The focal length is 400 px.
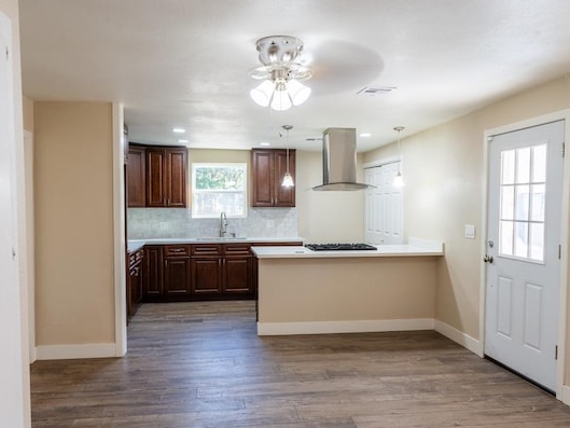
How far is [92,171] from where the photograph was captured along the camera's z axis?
359cm

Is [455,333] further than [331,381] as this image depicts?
Yes

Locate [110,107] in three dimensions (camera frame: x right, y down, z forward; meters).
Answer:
(-1.58, -0.97, 3.57)

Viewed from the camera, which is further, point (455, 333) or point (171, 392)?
point (455, 333)

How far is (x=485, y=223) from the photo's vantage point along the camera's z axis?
374 centimetres

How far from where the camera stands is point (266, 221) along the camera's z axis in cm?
652

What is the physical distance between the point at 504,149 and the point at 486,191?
1.34 ft

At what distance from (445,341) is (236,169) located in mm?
3898

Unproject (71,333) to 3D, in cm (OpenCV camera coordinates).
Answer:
(-198, 111, 363)

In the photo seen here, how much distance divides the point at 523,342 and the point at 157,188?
4815mm

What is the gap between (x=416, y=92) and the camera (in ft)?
10.7

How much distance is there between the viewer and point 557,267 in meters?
2.99

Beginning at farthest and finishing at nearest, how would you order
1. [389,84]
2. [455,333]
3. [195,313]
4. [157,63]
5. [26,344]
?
[195,313]
[455,333]
[389,84]
[157,63]
[26,344]

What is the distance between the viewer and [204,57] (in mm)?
2468

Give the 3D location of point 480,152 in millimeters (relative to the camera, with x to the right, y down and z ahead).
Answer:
(1831, -577, 3830)

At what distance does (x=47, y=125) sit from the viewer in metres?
3.53

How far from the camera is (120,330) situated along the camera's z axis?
12.0ft

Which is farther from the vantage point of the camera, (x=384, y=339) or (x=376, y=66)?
(x=384, y=339)

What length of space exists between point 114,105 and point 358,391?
10.4 ft

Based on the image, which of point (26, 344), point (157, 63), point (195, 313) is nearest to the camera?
point (26, 344)

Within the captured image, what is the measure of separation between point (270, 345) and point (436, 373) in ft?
5.08

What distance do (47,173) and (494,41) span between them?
3586mm

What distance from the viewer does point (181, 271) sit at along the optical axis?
18.8ft
